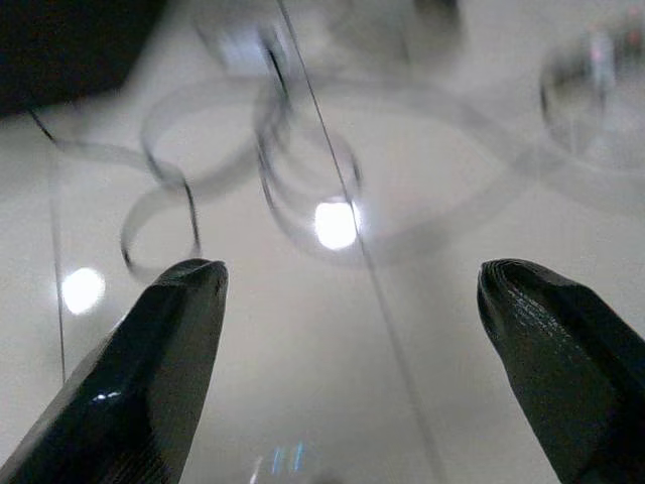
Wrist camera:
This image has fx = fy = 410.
Prompt: What's the depth to the surface at (534, 305)?
Response: Around 7.7cm.

Prompt: Guess how far the surface at (215, 281) is from the lens.
Response: Around 9.3cm.

Prompt: Let me know the depth of the surface at (152, 341).
Response: Around 6.4cm.

Prompt: Based on this photo, what's the distance between the surface at (594, 468) and the surface at (534, 305)?
Response: Around 2.7cm.

Prompt: Please tell me the depth of the surface at (598, 352) as seen from the camera.
Response: Around 6.3cm.

Prompt: How far is the surface at (538, 411) from me, looking through this camera?
Response: Around 7.9cm.

Prompt: Depth estimate for the surface at (594, 468), please.
Response: Around 6.6cm.

Prompt: Give me the depth of the surface at (530, 307).
Response: Around 7.8cm.

